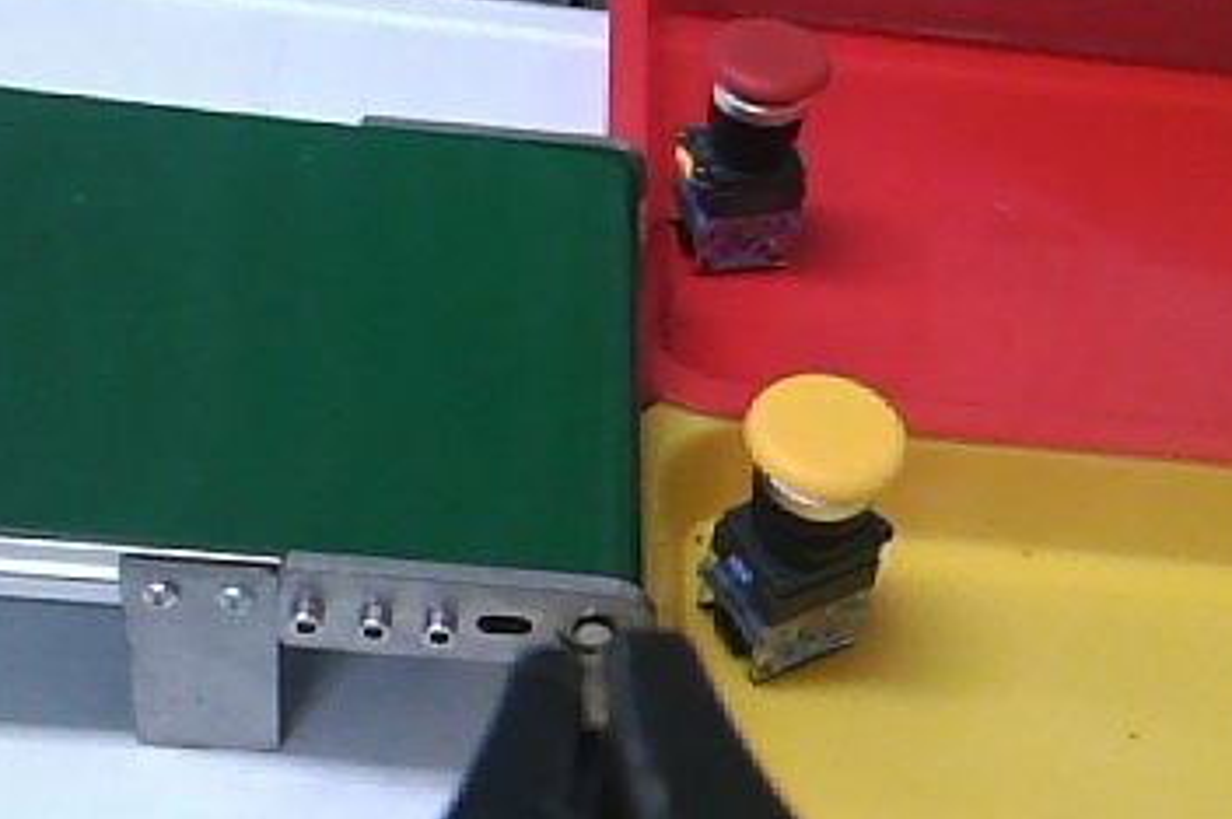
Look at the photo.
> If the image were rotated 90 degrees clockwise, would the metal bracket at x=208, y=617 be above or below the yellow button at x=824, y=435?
Above
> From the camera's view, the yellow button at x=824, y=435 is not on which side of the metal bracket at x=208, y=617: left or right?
Left
